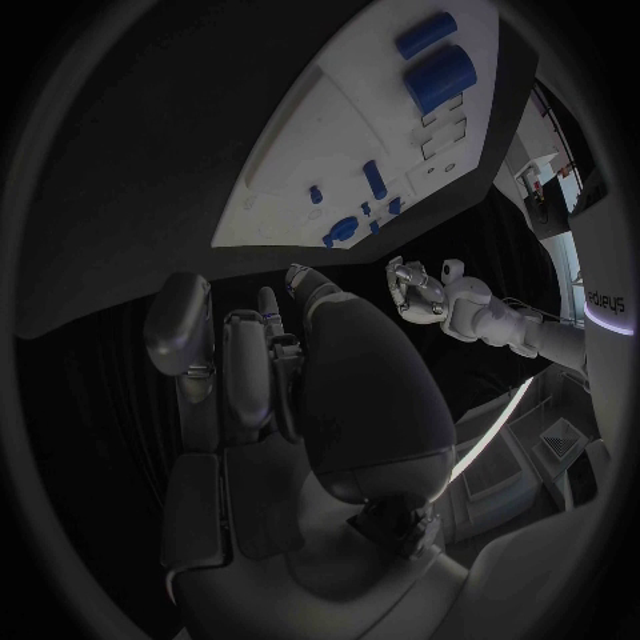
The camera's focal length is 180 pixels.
The camera depth at the spot at pixel (336, 244) is 437 mm.
The distance of the spot at pixel (331, 182) from the spot at pixel (236, 191) is about 107 mm.
Comparing the spot at pixel (276, 223) and the spot at pixel (474, 350), the smaller distance from the camera belongs to the spot at pixel (276, 223).
